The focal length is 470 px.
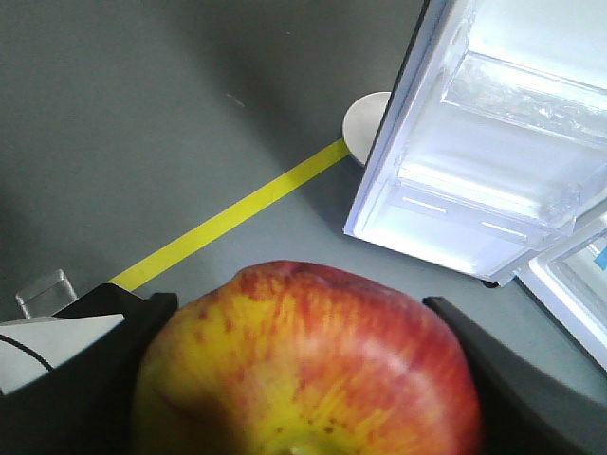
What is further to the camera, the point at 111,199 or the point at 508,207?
the point at 111,199

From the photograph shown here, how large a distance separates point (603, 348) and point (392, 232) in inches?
20.52

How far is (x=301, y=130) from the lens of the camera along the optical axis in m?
1.331

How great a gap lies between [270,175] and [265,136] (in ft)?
0.429

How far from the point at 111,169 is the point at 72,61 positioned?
405mm

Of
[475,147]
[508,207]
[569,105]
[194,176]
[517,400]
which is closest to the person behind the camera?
[517,400]

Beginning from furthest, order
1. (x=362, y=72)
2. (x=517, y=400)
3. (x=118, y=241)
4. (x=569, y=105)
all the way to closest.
(x=362, y=72), (x=118, y=241), (x=569, y=105), (x=517, y=400)

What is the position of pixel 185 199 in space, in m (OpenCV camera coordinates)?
(-0.304, -0.026, 1.214)

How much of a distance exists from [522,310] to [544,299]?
0.062 meters

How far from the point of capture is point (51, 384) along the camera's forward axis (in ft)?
0.259

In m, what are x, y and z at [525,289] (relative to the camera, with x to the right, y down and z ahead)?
(0.546, 0.196, 1.153)

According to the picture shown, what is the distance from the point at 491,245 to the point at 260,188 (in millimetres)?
587

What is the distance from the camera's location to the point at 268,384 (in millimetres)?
82

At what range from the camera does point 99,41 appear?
4.700ft

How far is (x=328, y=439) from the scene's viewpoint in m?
0.082

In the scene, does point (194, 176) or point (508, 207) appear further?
point (194, 176)

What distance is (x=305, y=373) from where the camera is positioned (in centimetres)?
8.2

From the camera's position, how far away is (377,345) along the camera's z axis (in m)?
0.086

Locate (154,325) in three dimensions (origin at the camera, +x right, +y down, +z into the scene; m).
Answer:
(-0.031, 0.024, 0.098)

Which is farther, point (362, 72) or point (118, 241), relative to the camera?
point (362, 72)

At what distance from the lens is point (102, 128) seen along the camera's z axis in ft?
4.254

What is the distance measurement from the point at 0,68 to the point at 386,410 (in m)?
1.627

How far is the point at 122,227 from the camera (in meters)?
1.171
